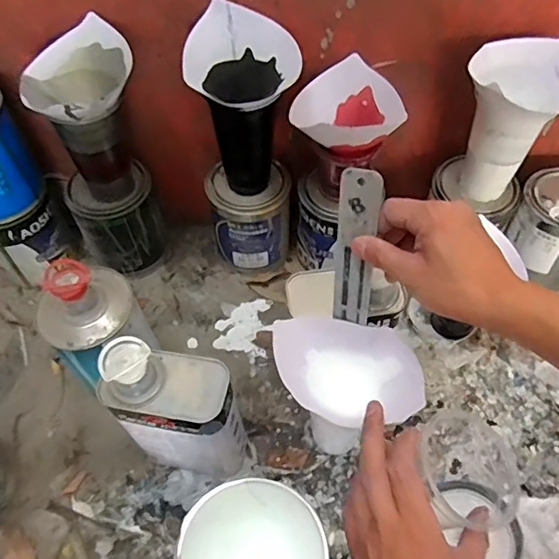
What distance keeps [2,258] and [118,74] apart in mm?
302

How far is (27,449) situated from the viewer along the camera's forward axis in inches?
24.59

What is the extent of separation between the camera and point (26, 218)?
2.202 ft

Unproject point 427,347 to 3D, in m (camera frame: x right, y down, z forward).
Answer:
(0.191, 0.088, 0.681)

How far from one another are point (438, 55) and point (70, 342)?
0.49m

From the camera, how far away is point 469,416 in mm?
624

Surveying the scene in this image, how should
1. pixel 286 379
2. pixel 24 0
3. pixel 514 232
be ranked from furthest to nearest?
pixel 514 232
pixel 24 0
pixel 286 379

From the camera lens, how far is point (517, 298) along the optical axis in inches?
13.63

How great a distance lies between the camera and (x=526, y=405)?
0.63m

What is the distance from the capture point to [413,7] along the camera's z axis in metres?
0.55

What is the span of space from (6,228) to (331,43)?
0.44 m

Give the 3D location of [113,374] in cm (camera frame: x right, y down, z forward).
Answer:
(-14.0, 8.1, 44.8)

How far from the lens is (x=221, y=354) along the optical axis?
688mm

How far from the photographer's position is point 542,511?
1.791 ft

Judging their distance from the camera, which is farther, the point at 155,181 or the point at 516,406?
the point at 155,181

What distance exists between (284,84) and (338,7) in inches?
3.70

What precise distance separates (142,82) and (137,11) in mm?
81

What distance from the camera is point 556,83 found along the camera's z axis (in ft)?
1.82

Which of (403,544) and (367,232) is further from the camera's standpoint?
(367,232)

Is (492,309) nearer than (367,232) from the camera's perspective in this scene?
Yes

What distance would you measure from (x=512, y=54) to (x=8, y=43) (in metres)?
0.53

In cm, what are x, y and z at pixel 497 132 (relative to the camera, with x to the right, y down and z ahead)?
(23.0, -15.4, 55.9)

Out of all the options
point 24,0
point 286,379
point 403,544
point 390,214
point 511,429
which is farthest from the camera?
point 511,429
